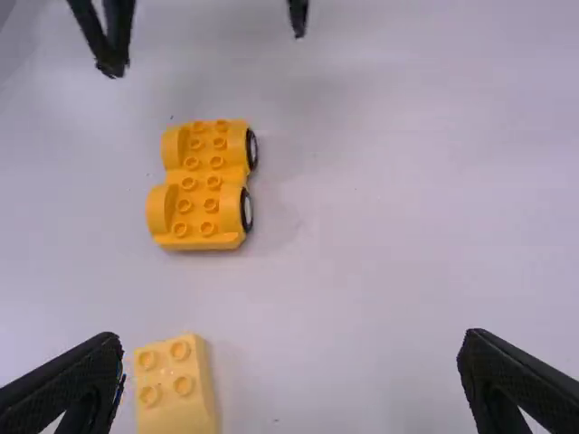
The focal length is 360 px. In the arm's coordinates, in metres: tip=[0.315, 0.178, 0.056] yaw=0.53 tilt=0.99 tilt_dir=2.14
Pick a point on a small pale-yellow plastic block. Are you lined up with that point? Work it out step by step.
Small pale-yellow plastic block: pixel (175, 401)
Where the gripper would land, going straight down: (306, 388)
Offset right in the image ≈ -0.059 m
Offset up in the image ≈ -0.006 m
Image right, in the arm's axes = (cos(yaw), sin(yaw)) = (cos(0.53), sin(0.53)) = (0.863, 0.506)
Image up, in the arm's axes = (-sin(yaw), cos(yaw)) = (-0.506, 0.863)
Move = offset right × image right + offset up × image up = -0.059 × (0.863, 0.506) + (-0.006) × (-0.506, 0.863) = (-0.048, -0.035) m
Goal = tip + move = (0.315, 0.178) + (-0.048, -0.035) = (0.267, 0.143) m
Distance to move = √((-0.048)² + (-0.035)²) = 0.059 m
Lined up (within 0.02 m)? 0.059 ≥ 0.02, so no
